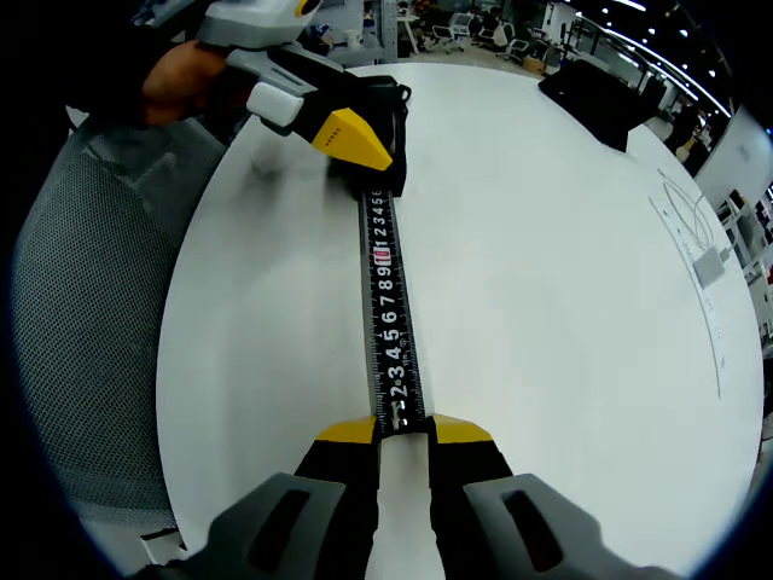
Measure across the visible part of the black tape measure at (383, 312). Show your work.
Physical size ~ 2.4 cm
Edges: (365, 315), (408, 309)
Apparent size = sqrt((408 - 365)**2 + (315 - 309)**2) = 43 px
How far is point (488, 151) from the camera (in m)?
0.219
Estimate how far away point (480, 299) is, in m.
0.154
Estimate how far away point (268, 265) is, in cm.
16.8
